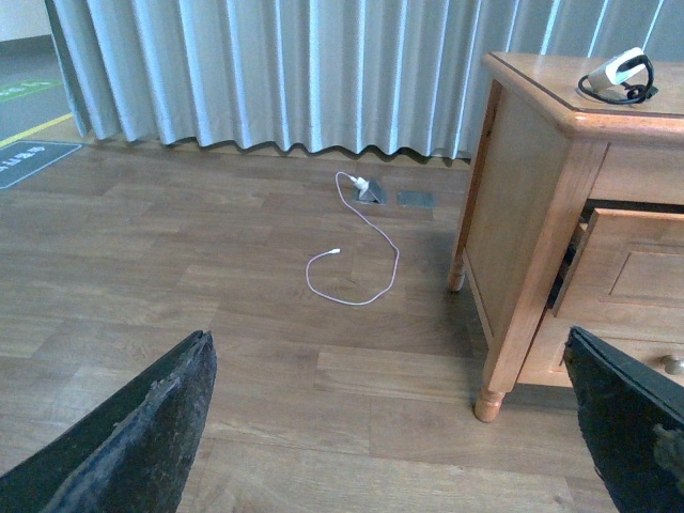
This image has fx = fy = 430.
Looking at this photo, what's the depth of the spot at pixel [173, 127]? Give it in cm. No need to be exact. 175 cm or so.
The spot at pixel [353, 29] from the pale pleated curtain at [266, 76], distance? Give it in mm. Estimated: 362 mm.
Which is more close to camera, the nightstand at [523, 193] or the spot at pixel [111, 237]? The nightstand at [523, 193] is closest.
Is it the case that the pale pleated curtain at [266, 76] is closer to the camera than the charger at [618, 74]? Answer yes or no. no
